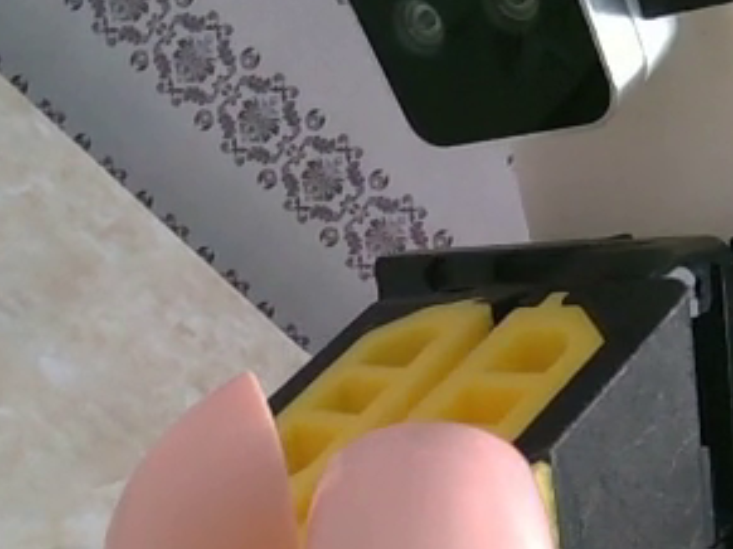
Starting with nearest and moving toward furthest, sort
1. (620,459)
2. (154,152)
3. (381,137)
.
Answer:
(620,459), (381,137), (154,152)

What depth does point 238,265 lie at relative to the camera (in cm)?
74.1

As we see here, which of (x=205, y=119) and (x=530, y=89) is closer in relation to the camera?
(x=530, y=89)

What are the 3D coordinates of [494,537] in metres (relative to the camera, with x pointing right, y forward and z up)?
(0.009, 0.069, -0.019)

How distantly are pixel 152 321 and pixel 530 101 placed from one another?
45.8 cm

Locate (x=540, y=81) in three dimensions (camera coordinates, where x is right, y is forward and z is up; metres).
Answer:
(0.025, 0.147, 0.028)

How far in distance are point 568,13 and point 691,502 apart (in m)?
0.068

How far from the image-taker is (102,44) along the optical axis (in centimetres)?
72.3

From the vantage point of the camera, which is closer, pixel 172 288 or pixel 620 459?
pixel 620 459

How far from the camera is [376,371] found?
0.457 ft

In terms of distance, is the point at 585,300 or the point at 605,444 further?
the point at 585,300

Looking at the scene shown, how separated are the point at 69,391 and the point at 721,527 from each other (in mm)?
402

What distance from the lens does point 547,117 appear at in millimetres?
149

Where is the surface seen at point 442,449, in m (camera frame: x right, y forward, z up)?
(0.006, 0.076, -0.014)

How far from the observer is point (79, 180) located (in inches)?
25.27

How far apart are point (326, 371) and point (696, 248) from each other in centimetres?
5.6

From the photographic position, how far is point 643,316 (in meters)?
0.122

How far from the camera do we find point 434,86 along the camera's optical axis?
0.158m

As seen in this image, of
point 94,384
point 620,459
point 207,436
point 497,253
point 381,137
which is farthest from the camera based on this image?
point 381,137

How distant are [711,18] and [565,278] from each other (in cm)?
4.4

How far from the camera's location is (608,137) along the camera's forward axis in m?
0.164

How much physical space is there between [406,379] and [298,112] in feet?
1.902

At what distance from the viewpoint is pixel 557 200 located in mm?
175
